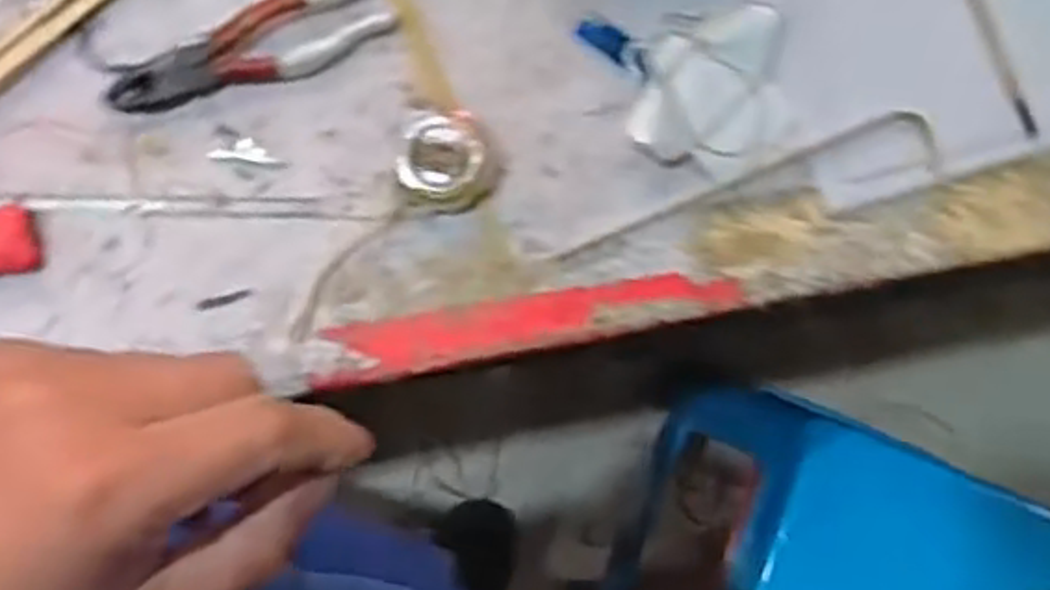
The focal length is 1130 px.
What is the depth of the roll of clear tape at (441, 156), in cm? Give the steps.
Edge pixels: (394, 165), (501, 165)
Physical span: about 6.4 cm
Span in pixels = 501 - 394 = 107 px
Depth = focal length * physical span / span in pixels = 1130 * 6.4 / 107 = 67.6 cm
